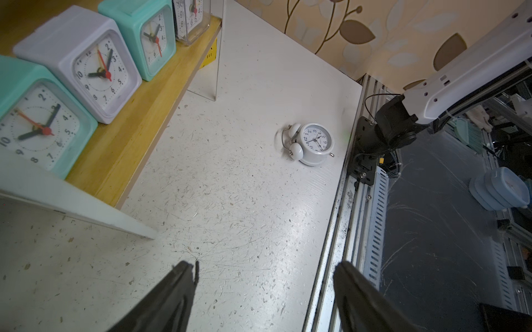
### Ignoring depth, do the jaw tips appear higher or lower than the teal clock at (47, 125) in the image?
Lower

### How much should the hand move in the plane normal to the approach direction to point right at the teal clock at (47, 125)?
15.4cm left, 5.3cm up

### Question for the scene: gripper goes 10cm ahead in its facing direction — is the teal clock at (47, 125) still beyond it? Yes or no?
No

